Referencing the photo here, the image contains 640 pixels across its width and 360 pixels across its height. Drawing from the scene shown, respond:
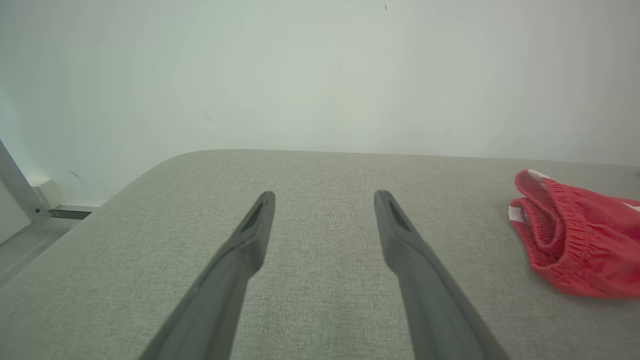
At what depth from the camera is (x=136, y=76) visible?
589mm

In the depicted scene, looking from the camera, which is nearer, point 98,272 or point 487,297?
point 487,297

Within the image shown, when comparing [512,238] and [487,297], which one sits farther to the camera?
[512,238]

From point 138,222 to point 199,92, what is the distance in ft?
1.345

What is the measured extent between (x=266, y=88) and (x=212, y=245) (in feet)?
1.442

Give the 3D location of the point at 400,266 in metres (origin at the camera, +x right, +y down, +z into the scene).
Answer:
(0.027, 0.029, 0.081)

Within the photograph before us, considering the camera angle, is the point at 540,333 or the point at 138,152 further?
the point at 138,152

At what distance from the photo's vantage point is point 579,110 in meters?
0.563

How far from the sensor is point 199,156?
45.6 cm

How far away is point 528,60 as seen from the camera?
526 mm

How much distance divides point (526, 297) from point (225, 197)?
33.6 centimetres

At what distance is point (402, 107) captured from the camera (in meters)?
0.590

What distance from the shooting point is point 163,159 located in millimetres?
686

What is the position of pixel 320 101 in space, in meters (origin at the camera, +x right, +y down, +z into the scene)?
(0.002, -0.187, 0.594)

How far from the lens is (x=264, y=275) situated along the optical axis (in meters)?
0.219

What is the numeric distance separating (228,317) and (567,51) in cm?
78.7

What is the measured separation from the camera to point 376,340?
0.173 m
